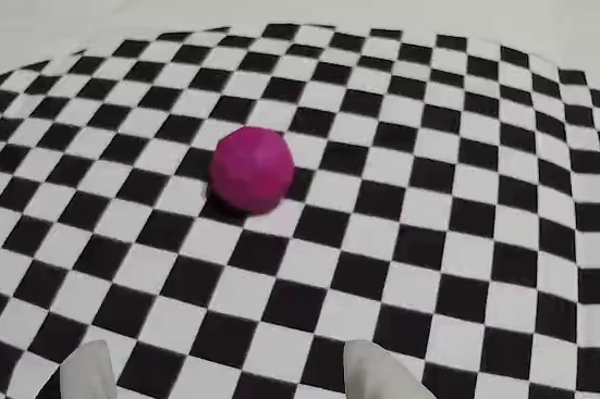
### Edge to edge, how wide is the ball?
0.033 m wide.

